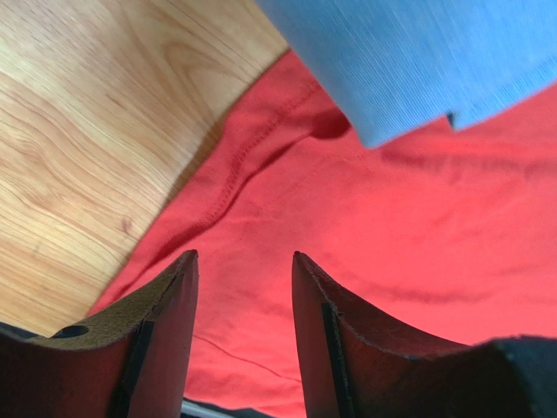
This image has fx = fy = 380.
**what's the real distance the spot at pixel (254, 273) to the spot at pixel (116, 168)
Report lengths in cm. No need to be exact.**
10 centimetres

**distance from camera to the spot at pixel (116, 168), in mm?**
162 millimetres

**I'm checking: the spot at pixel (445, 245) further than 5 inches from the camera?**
yes

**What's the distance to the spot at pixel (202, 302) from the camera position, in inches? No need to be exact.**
9 inches

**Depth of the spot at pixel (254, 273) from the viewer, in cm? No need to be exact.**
22 centimetres

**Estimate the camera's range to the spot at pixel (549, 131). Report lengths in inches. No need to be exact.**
9 inches

